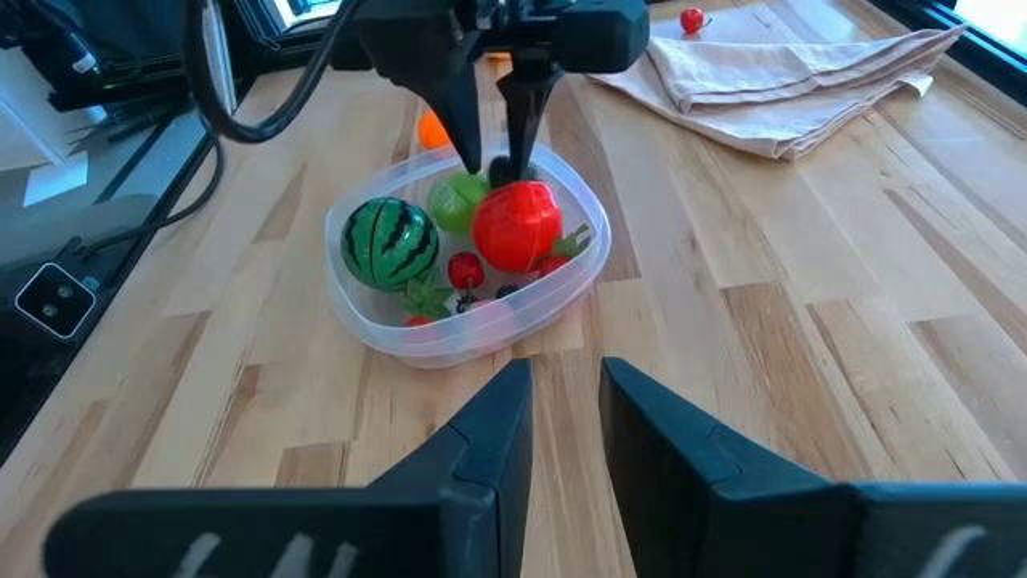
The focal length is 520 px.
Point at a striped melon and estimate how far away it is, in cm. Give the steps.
Location: (390, 235)
Edge pixels: (348, 269), (427, 217)
Apparent size = sqrt((427 - 348)**2 + (269 - 217)**2) = 95 px
Actual size ~ 5.6 cm
Depth = focal length * actual size / apparent size = 520 * 5.6 / 95 = 30.7 cm
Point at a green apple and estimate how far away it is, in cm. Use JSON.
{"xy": [458, 191], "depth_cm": 33.7}
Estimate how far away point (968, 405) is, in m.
0.246
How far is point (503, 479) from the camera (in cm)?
6.3
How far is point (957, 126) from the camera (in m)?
0.388
